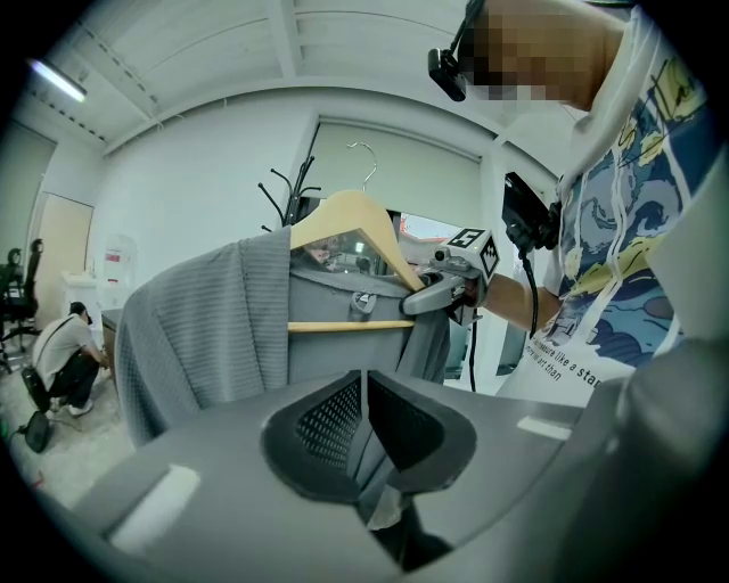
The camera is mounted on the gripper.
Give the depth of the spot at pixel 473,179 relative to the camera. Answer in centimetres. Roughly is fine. 127 centimeters.
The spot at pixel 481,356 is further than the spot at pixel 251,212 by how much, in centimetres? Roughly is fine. 17 centimeters.
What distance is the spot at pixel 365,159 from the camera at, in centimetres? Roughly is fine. 118 centimeters.
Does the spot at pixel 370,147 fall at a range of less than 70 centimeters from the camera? Nope.
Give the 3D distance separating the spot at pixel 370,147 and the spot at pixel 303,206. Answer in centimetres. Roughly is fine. 75 centimeters.
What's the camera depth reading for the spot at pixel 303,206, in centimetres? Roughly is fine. 124 centimeters.
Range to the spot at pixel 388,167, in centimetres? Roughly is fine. 120 centimeters.
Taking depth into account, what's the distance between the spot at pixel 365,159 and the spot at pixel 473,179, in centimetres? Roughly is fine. 100 centimeters.
